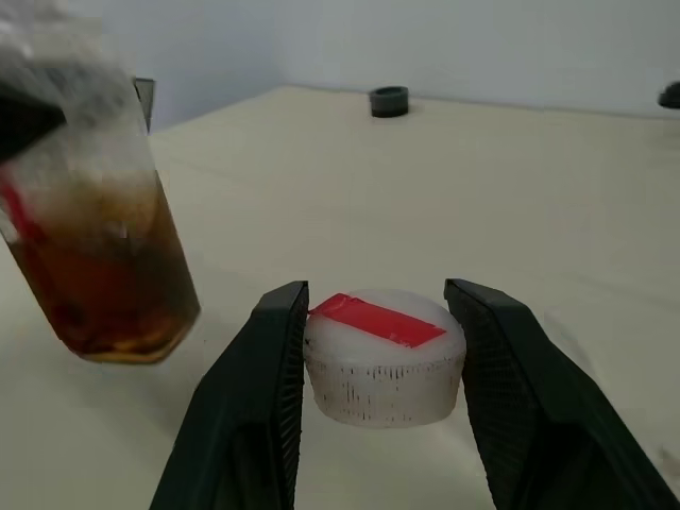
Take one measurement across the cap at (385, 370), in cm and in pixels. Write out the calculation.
Actual size: about 2.9 cm
Edges: (385, 290), (385, 427)
Size in pixels = 427 - 290 = 137 px
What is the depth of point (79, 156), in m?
0.148
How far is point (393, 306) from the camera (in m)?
0.091
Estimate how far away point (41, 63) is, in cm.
13.1
